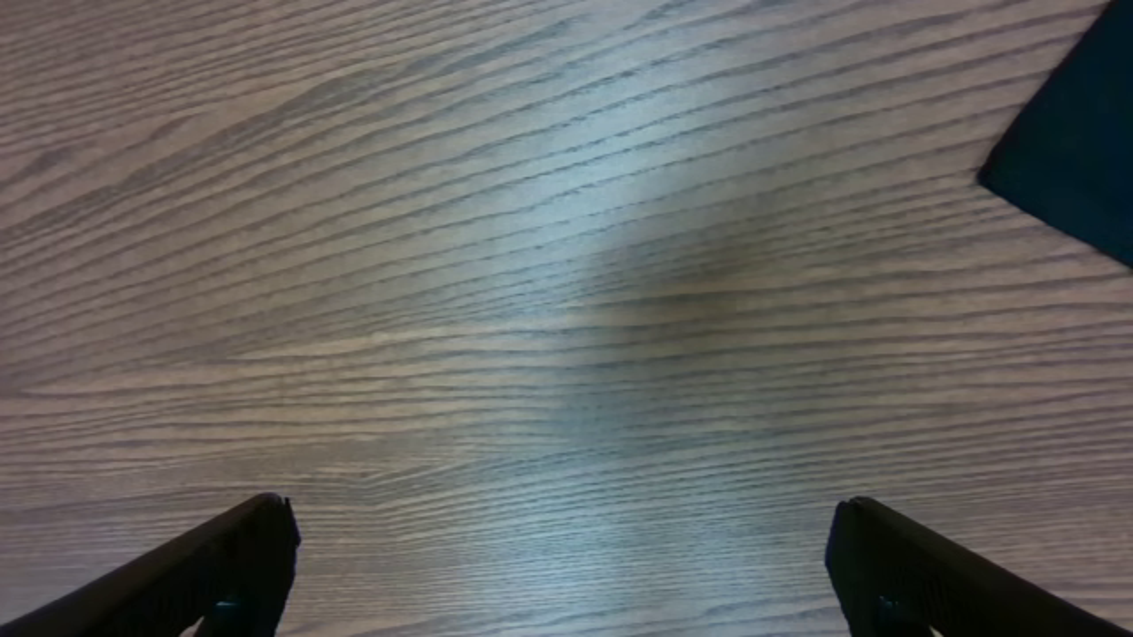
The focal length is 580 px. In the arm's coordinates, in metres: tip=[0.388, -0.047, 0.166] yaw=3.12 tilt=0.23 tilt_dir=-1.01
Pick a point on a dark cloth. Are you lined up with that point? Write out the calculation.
Dark cloth: pixel (1059, 161)
Going straight down, the gripper lands at: (613, 305)
Gap right in the picture ~ 0.171 m
Gap up in the picture ~ 0.064 m
Picture right, in the arm's axes = (cos(yaw), sin(yaw)) = (cos(3.12), sin(3.12)) = (-1.000, 0.022)
Picture up, in the arm's axes = (-sin(yaw), cos(yaw)) = (-0.022, -1.000)
Move = gap right * picture right + gap up * picture up = 0.171 * (-1.000, 0.022) + 0.064 * (-0.022, -1.000) = (-0.172, -0.060) m
Target = tip + move = (0.388, -0.047) + (-0.172, -0.060) = (0.216, -0.107) m
Distance to move = sqrt((-0.172)**2 + (-0.060)**2) = 0.182 m
Lined up (within 0.02 m)? 0.182 >= 0.02, so no
